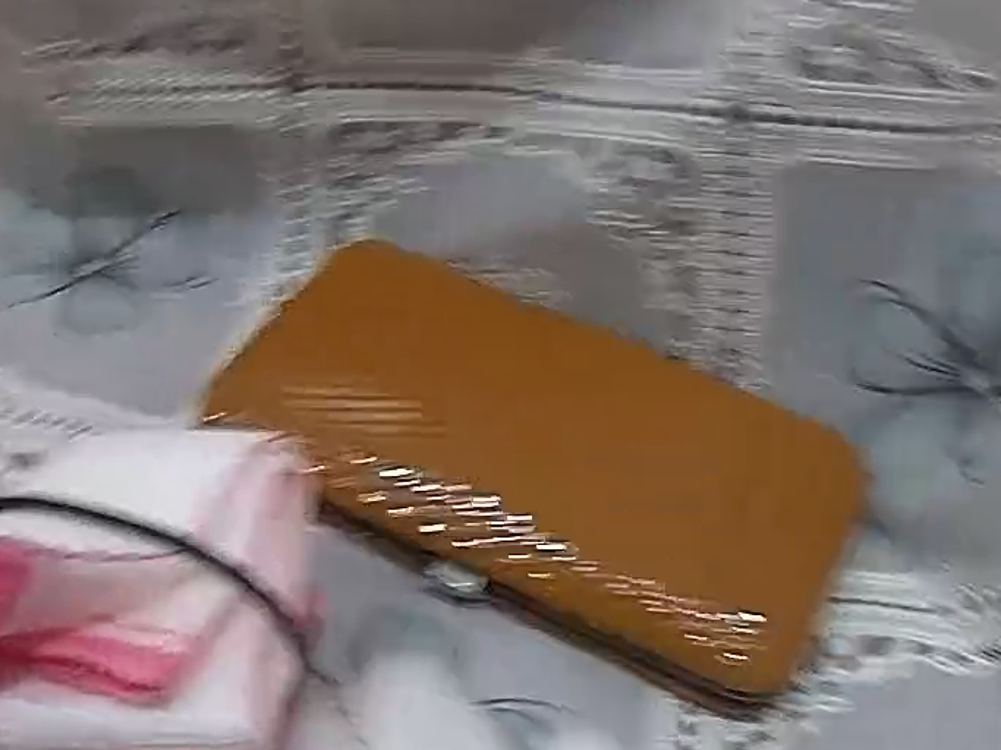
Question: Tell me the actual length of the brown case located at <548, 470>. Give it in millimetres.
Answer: 149 mm.

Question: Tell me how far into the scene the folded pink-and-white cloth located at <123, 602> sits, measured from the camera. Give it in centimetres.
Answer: 16.5 cm.

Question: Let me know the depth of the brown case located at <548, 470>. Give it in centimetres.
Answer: 24.3 cm.

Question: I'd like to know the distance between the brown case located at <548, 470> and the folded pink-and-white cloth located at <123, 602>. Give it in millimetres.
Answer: 105 mm.

